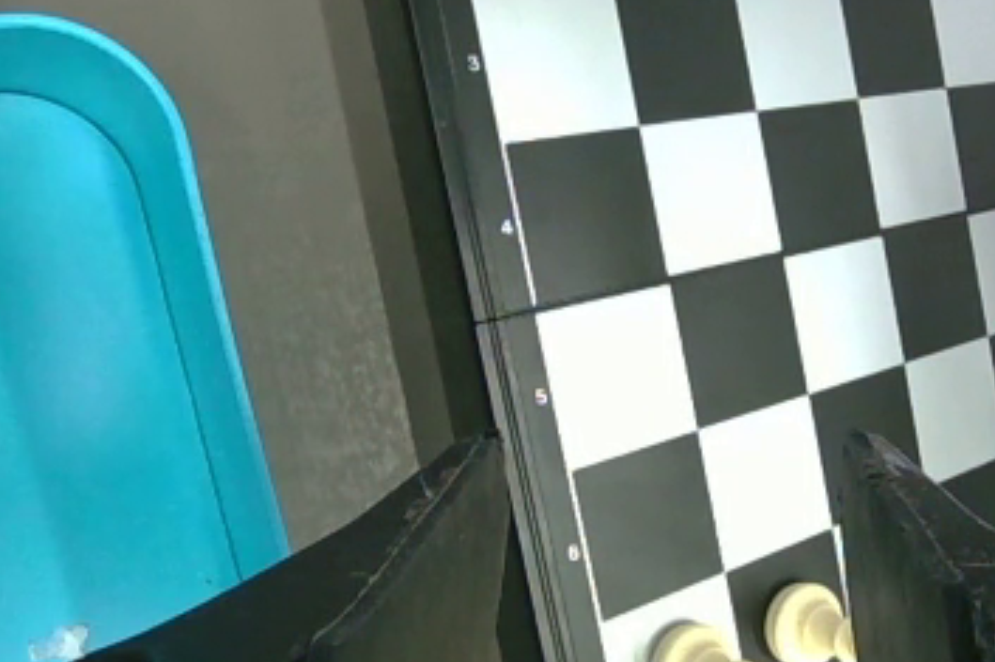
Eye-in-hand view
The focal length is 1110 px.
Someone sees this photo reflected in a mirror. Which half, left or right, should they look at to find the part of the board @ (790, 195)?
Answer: left
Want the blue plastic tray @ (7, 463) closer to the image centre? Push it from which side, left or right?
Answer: left
